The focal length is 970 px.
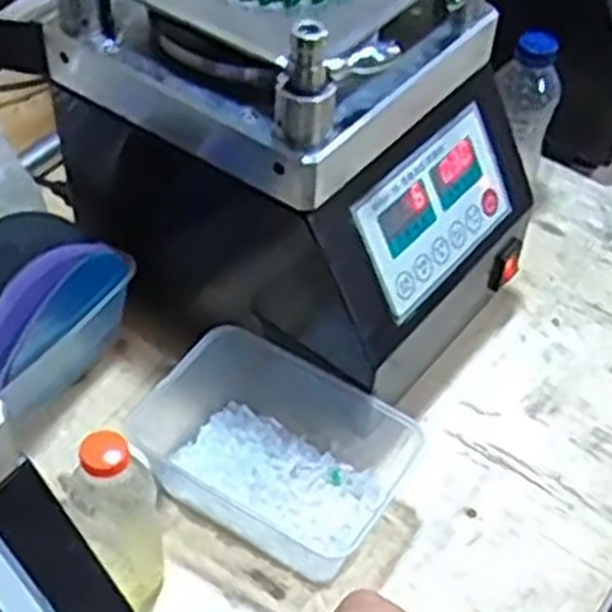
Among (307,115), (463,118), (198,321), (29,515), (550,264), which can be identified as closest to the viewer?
(29,515)

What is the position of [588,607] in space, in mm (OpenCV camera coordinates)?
(188, 201, 631)

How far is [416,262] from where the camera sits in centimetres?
65.4

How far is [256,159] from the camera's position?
0.577 m

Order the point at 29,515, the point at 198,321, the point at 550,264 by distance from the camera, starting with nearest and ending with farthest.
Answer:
the point at 29,515 → the point at 198,321 → the point at 550,264

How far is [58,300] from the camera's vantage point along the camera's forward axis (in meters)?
0.664

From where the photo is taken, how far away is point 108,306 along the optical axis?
0.720 meters

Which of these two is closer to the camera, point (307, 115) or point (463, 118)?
point (307, 115)

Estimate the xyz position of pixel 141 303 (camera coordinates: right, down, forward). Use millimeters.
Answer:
(-130, -1, 770)

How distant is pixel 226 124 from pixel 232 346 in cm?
18.1

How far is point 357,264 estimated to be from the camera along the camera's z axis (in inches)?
24.09

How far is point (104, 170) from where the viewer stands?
0.718 m

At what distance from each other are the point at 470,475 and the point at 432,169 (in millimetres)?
221

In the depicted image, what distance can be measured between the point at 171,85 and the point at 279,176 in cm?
9.2

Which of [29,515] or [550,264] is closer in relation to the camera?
[29,515]

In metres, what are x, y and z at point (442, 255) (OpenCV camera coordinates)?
(0.095, -0.034, 0.672)

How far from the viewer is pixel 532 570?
25.41 inches

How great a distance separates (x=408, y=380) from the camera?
0.755 meters

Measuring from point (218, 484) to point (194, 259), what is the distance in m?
0.181

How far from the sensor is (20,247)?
650mm

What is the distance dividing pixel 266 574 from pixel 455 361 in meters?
0.236

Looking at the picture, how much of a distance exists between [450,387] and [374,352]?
136 millimetres
